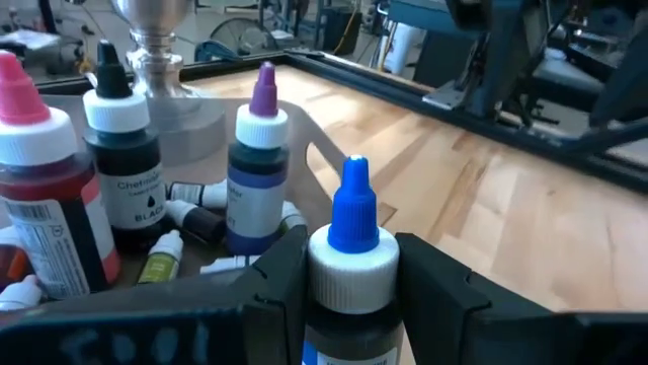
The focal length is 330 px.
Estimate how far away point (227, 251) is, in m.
0.215
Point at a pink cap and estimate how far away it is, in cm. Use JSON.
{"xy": [23, 107], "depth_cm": 12.5}
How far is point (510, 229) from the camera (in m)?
0.307
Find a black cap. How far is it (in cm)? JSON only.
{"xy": [113, 89], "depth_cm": 15.9}
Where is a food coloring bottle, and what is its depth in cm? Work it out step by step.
Location: (257, 163)
Opposite edges: (229, 157), (288, 160)
Span in pixels = √((288 - 229)² + (160 - 157)²) = 59 px
Actual span ≈ 3.2 cm
Distance = focal length × actual span / span in pixels = 330 × 3.2 / 59 = 17.9 cm
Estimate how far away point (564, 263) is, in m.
0.278
